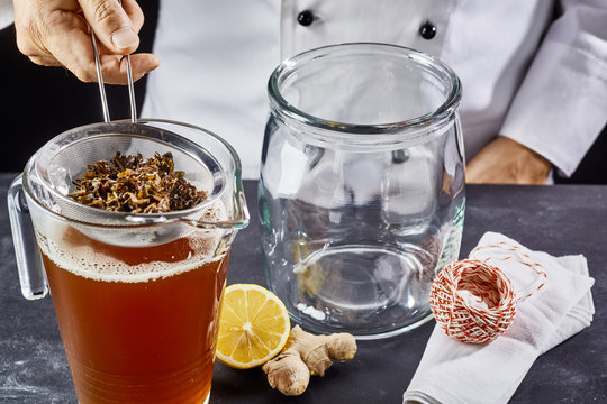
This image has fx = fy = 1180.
Quick one: depth of the halved lemon? No need to be exact. Tell me briefly. -> Looks like 911 millimetres.
Give me the depth of the red and white striped twine. No need to be exact. Tell me briefly. -> 936 millimetres, roughly.
how far away is the red and white striped twine located at [483, 293] from the halved lemon located at [251, 327]
No need to be exact. Tell me briefly. -> Somewhere around 187 millimetres.
